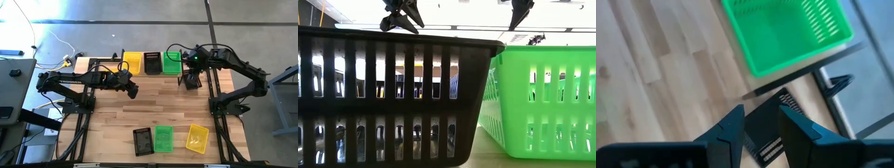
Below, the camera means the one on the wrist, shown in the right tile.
Along the tool axis, the black basket @ [768, 135] sits beyond the tool tip by 0.218 metres.
To line the gripper up with the green basket @ [782, 32], it needs to move 0.048 metres to the right.
To center on the black basket @ [768, 135], the arm must translate right.
Along the camera's viewing axis, the green basket @ [782, 32] is 0.254 metres out.
In the camera picture, the vertical way to aim at the black basket @ [768, 135] is down.
